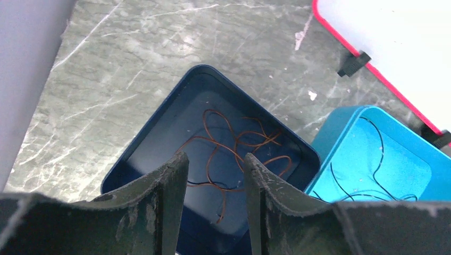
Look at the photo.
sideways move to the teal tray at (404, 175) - 26.5 centimeters to the right
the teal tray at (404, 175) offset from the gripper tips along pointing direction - 7.7 centimeters
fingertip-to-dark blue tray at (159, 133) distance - 16.5 centimeters
